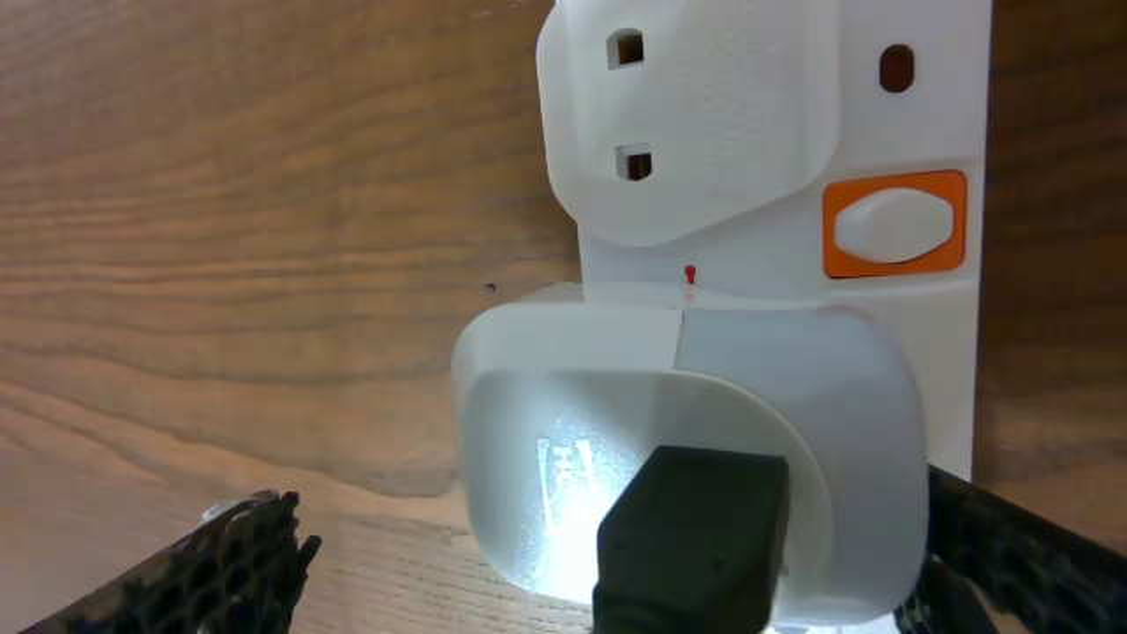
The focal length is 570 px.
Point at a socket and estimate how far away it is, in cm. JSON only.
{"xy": [960, 106], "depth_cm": 8.5}
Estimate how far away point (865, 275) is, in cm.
9.1
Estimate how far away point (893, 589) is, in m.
0.072
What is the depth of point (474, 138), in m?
0.141
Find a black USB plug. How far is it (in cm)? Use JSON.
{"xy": [691, 539], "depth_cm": 5.3}
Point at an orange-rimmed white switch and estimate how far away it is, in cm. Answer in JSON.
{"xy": [895, 224], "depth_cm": 8.9}
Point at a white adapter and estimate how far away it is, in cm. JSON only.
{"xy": [687, 423], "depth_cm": 7.2}
